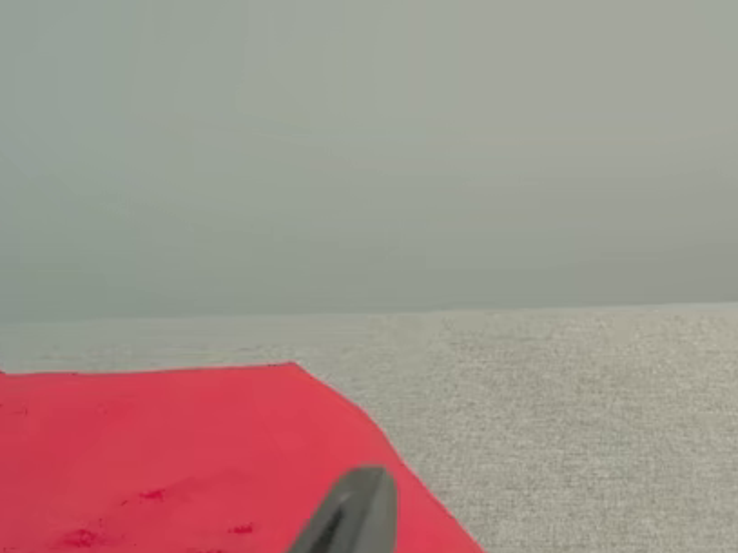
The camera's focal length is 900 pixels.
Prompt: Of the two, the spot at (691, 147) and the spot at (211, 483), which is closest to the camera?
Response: The spot at (211, 483) is closer.

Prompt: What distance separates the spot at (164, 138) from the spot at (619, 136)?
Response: That's roughly 32.3 centimeters.

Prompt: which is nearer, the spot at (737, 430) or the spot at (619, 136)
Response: The spot at (737, 430) is closest.

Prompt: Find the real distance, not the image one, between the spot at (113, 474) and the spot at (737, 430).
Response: Best guess: 21.1 centimeters.

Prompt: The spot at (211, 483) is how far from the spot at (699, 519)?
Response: About 15.1 centimeters.

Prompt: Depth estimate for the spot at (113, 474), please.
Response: I'd estimate 27.5 centimeters.

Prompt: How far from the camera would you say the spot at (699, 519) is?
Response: Estimated at 26.4 centimeters.

